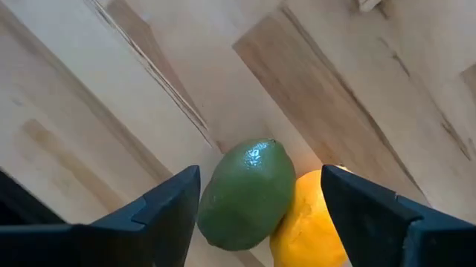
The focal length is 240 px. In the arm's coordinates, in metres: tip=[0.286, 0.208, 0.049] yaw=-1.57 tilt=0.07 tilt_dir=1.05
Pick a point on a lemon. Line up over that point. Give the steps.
Lemon: pixel (309, 223)
Spot straight below the gripper: (264, 151)
Error right in the picture ≈ 0.026 m
Error up in the picture ≈ -0.039 m
Picture right, in the arm's axes = (cos(yaw), sin(yaw)) = (cos(-1.57), sin(-1.57)) = (0.001, -1.000)
Picture up, in the arm's axes = (-sin(yaw), cos(yaw)) = (1.000, 0.001)
Move = error right · picture right + error up · picture up = 0.026 · (0.001, -1.000) + (-0.039) · (1.000, 0.001) = (-0.039, -0.026) m
New position = tip + move = (0.286, 0.208) + (-0.039, -0.026) = (0.247, 0.182) m
Length of the move = √((-0.039)² + (-0.026)²) = 0.047 m
Lined up already (within 0.02 m)? 0.047 ≥ 0.02, so no
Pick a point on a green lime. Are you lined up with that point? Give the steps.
Green lime: pixel (245, 194)
Spot straight below the gripper: (264, 151)
Error right in the picture ≈ -0.010 m
Error up in the picture ≈ -0.018 m
Picture right, in the arm's axes = (cos(yaw), sin(yaw)) = (cos(-1.57), sin(-1.57)) = (0.001, -1.000)
Picture up, in the arm's axes = (-sin(yaw), cos(yaw)) = (1.000, 0.001)
Move = error right · picture right + error up · picture up = -0.010 · (0.001, -1.000) + (-0.018) · (1.000, 0.001) = (-0.018, 0.010) m
New position = tip + move = (0.286, 0.208) + (-0.018, 0.010) = (0.268, 0.218) m
Length of the move = √((-0.018)² + 0.010²) = 0.021 m
Lined up (within 0.02 m)? 0.021 ≥ 0.02, so no
